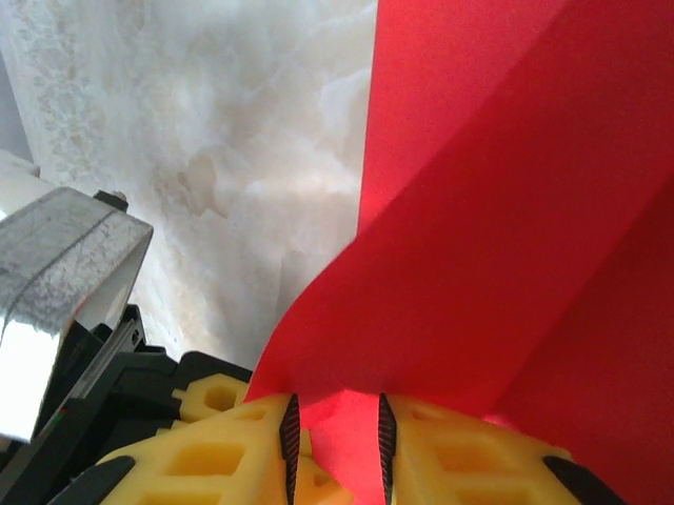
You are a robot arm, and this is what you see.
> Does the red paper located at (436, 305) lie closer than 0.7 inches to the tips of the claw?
no
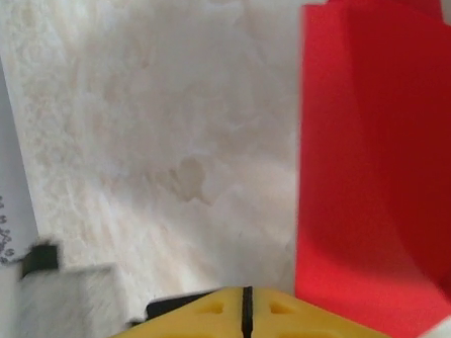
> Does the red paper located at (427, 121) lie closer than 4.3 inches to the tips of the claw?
yes
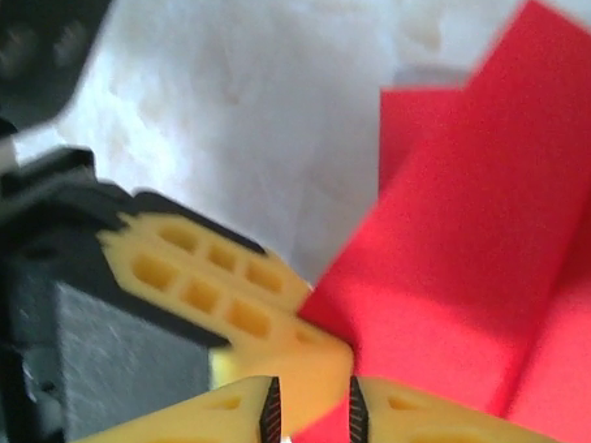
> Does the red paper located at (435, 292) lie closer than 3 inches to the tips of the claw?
yes
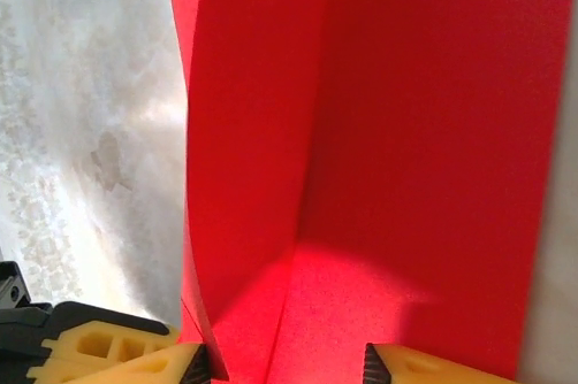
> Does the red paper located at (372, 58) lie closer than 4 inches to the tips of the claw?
yes
